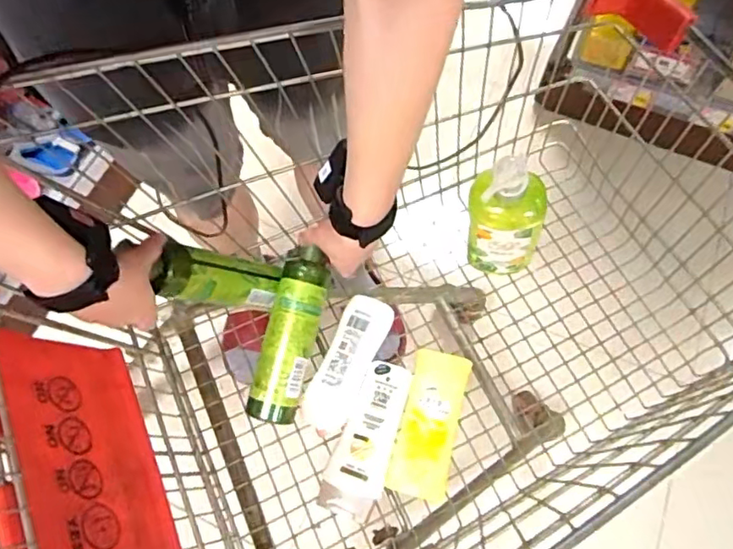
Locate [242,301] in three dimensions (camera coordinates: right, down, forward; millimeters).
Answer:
(-145, 31, 668)

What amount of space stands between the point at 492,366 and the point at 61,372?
45.7 cm

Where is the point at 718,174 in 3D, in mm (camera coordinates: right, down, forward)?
(331, -94, 538)

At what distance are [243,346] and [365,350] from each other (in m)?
0.62

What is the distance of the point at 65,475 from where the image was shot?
0.44 meters

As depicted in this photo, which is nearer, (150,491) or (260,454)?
(150,491)

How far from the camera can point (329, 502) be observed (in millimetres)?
622

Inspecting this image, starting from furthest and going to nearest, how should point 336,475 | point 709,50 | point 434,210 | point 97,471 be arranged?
point 709,50
point 434,210
point 336,475
point 97,471

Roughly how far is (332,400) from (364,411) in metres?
0.04

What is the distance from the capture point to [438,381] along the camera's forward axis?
66.2 centimetres

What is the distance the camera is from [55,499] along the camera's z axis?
42.1 cm

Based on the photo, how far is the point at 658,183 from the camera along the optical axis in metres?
0.60

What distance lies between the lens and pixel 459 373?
674mm

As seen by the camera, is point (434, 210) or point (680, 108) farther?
point (680, 108)

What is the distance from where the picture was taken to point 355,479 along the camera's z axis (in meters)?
0.63

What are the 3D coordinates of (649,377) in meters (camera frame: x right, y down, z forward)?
(0.321, 0.117, 0.650)

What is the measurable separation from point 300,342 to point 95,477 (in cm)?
25.6

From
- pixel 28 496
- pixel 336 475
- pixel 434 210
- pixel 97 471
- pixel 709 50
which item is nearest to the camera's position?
pixel 28 496

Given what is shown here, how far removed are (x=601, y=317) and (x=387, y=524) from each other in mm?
345

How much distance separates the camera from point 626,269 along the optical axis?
0.69 meters

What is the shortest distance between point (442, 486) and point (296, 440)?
0.18m

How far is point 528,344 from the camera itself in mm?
687

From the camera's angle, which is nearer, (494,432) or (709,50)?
(494,432)
